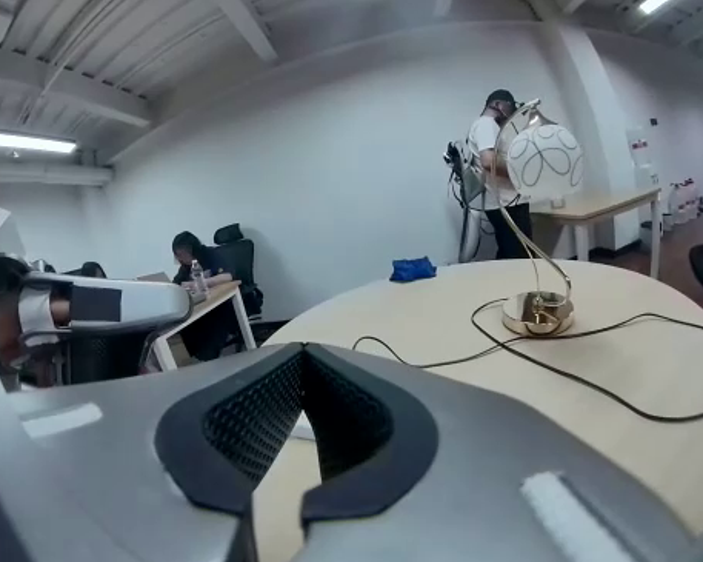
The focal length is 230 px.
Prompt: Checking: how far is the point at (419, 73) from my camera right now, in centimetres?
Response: 146.4 centimetres from the camera.

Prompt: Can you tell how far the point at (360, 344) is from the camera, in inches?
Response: Somewhere near 20.7 inches.

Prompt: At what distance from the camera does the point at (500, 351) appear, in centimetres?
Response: The depth is 39.0 centimetres.

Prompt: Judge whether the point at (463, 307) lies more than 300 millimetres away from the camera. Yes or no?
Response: yes

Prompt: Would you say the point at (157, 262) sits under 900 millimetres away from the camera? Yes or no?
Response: no

